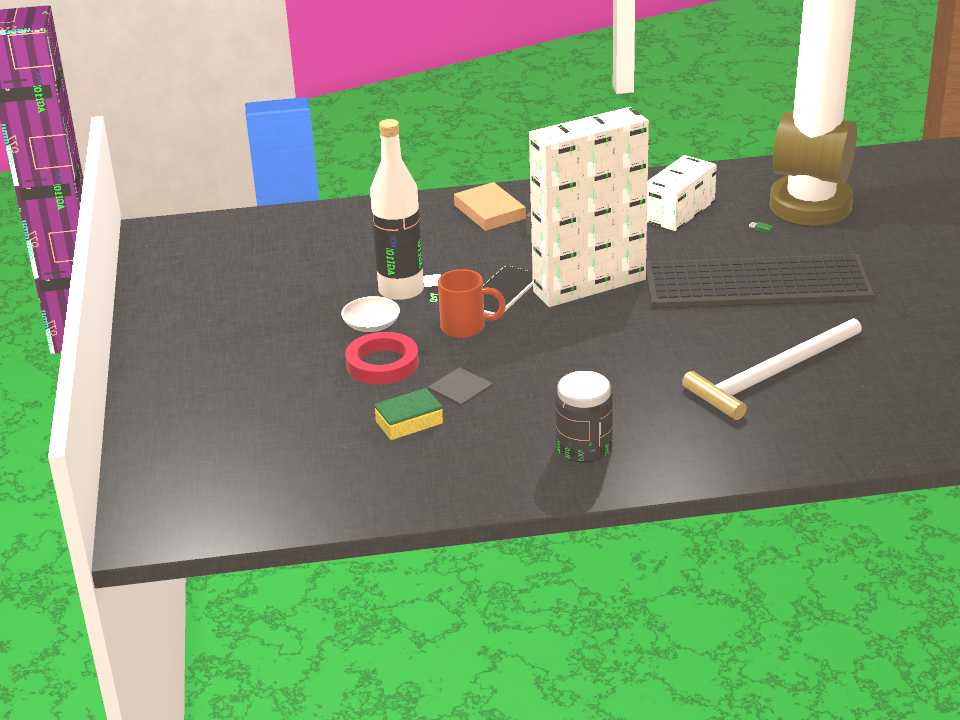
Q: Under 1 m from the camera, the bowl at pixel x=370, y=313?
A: No
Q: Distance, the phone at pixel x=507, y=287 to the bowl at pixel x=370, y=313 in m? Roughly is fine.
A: 0.2 m
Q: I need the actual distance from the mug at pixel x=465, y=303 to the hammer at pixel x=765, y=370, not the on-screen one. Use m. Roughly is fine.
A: 0.5 m
